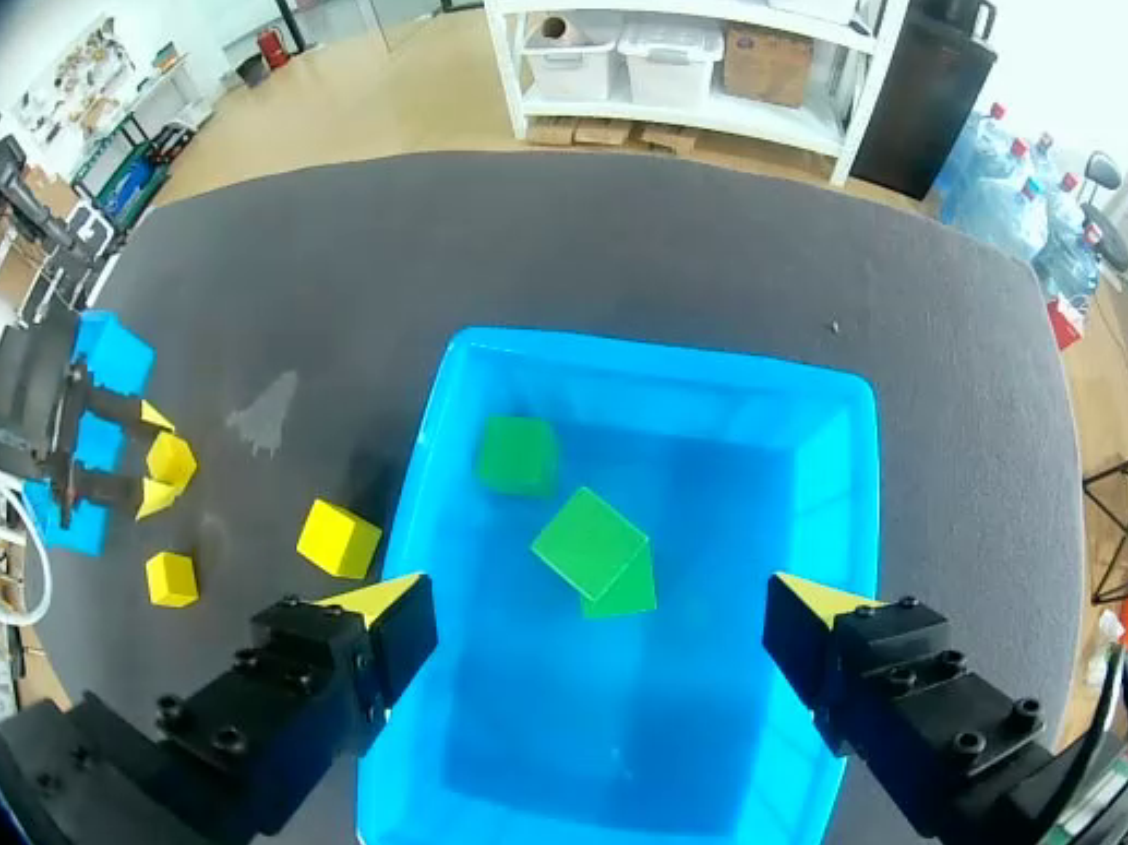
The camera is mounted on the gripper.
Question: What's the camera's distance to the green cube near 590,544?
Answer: 14.9 cm

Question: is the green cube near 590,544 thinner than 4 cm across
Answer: yes

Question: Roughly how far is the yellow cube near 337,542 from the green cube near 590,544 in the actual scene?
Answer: 13.4 cm

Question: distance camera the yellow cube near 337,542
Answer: 18.8 cm

